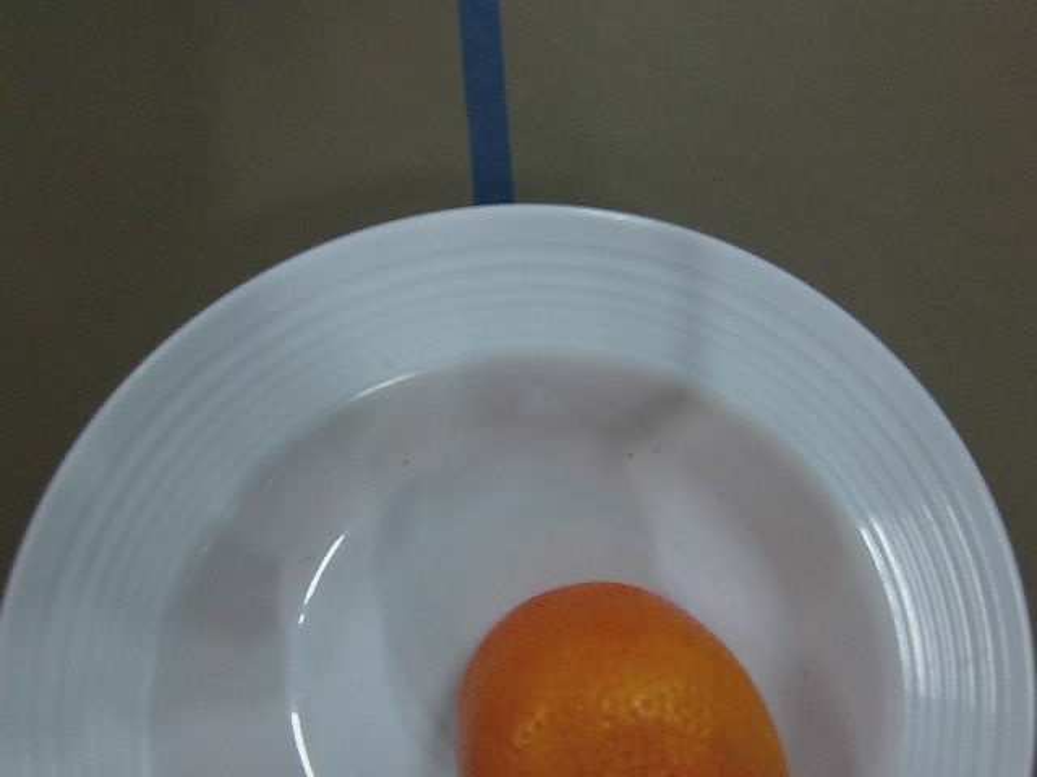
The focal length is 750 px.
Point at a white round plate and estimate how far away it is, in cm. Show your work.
Pixel: (456, 413)
Edge pixels: (47, 491), (985, 491)
Span in the image = 985 - 47 = 938 px
Physical span ≈ 19.4 cm
Depth = focal length * physical span / span in the image = 750 * 19.4 / 938 = 15.5 cm
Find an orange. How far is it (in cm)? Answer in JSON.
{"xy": [595, 680], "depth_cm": 14.8}
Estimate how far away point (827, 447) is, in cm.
16.7
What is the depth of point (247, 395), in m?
0.153
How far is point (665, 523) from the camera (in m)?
0.184
